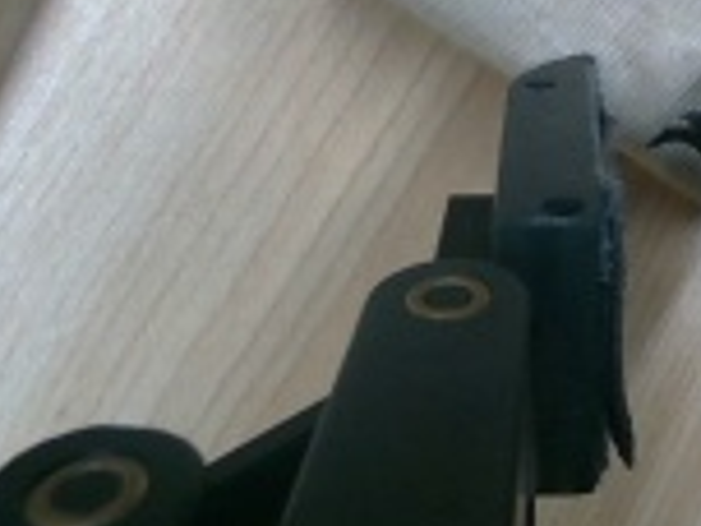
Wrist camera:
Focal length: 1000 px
Query: I need the actual distance from the spot at pixel (620, 472) to the spot at pixel (592, 348), not the on-screen one.
A. 4.8 cm
B. 9.1 cm
Result: A.
Query: What's the camera depth reading for the spot at pixel (592, 348)?
A. 12.9 cm
B. 7.6 cm
C. 4.5 cm
Result: B.
Query: From this vantage point, how far off is the spot at pixel (140, 334)?
A. 6.4 cm
B. 12.3 cm
Result: B.
Query: How far does the camera sit from the spot at pixel (620, 472)?
A. 3.1 cm
B. 6.0 cm
C. 11.8 cm
Result: C.
Query: From the camera's point of view, which is nearer: the spot at pixel (578, 399) or the spot at pixel (103, 177)?
A. the spot at pixel (578, 399)
B. the spot at pixel (103, 177)
Result: A.
Query: Is the spot at pixel (25, 426) at less than 22 cm from the camera?
A. Yes
B. No
Result: A.
Query: Estimate depth: the spot at pixel (680, 265).
A. 7.5 cm
B. 11.4 cm
Result: B.
